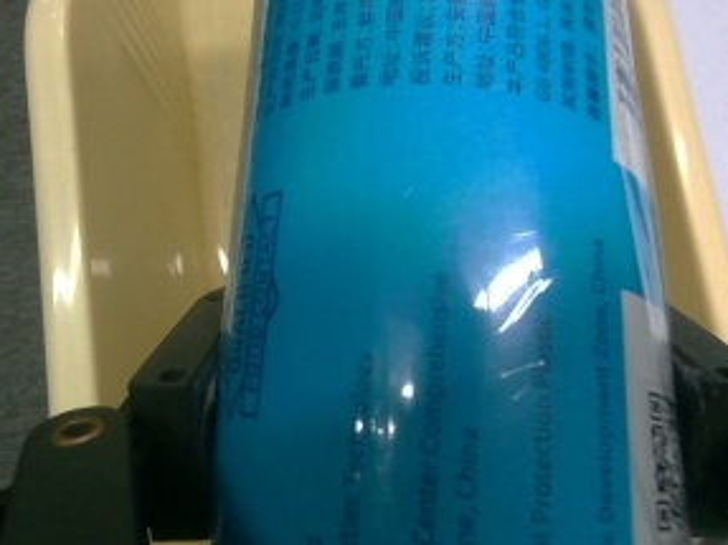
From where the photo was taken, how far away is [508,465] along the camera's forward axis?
0.191 feet

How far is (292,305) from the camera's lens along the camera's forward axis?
6.6cm

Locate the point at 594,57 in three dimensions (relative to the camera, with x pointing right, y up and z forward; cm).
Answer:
(3.1, 2.9, 7.4)

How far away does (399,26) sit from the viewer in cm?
7.0

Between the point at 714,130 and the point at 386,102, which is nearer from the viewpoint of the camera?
the point at 386,102

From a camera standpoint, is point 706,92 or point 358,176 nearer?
point 358,176

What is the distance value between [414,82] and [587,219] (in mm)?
27

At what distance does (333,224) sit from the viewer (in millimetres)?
66

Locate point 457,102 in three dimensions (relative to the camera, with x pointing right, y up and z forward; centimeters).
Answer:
(1.1, 2.1, 6.7)

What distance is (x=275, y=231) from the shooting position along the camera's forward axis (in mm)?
70

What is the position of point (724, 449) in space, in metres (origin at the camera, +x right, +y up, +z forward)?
(0.047, -0.023, 0.070)

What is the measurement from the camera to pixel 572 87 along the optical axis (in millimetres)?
71

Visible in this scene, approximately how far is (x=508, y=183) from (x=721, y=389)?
0.125ft

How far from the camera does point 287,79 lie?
75 millimetres

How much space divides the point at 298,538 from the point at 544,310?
0.038 m

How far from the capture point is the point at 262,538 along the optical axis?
0.062 meters

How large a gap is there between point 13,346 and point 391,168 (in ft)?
3.581

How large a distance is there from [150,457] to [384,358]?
0.035 m

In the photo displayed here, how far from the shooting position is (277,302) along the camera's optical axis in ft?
0.222
